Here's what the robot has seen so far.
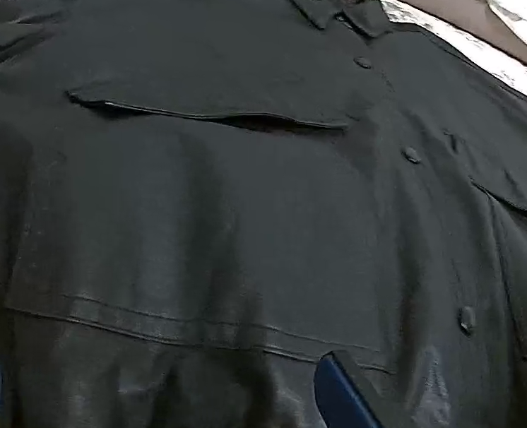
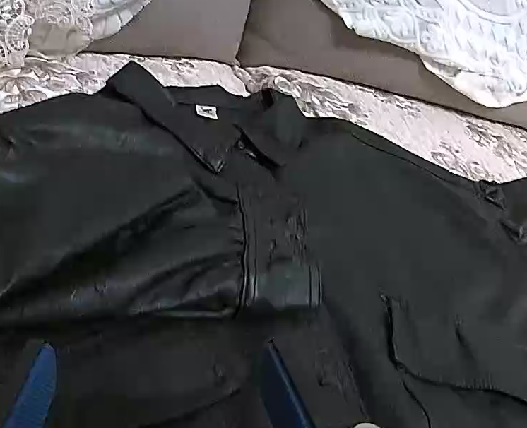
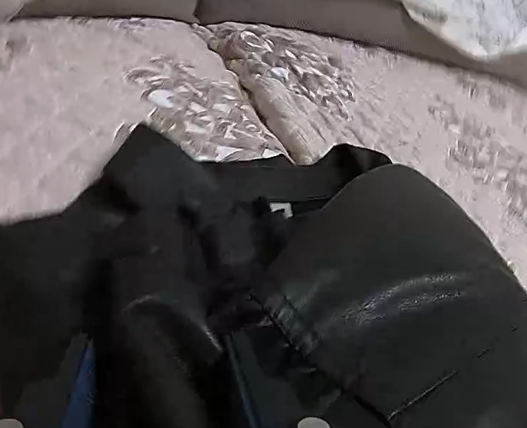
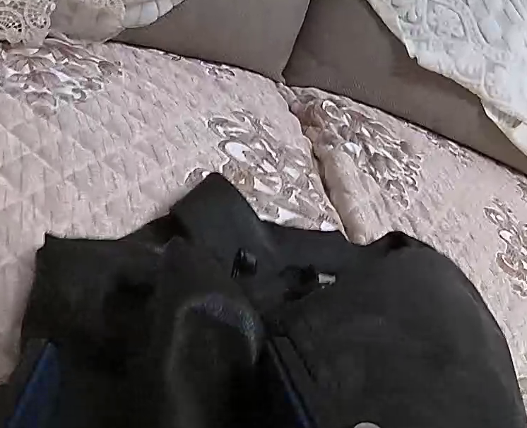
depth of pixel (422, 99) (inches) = 19.4
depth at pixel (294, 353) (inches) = 4.2
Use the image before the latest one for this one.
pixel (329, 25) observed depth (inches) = 19.0
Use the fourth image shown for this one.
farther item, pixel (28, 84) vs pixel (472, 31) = pixel (472, 31)
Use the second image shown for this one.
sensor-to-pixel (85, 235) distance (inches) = 8.5
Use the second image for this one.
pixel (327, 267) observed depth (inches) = 12.0
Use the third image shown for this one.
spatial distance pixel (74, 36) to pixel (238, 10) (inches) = 8.1
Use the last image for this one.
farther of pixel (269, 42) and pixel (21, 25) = pixel (269, 42)
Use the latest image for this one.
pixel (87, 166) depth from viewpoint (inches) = 9.6
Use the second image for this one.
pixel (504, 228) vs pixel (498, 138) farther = pixel (498, 138)
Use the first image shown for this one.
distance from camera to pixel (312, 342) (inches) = 6.8
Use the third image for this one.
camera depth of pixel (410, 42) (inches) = 20.6
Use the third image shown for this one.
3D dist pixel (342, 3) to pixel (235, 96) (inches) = 8.8
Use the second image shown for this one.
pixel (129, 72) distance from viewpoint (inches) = 14.6
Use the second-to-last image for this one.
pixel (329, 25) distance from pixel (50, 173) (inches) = 15.4
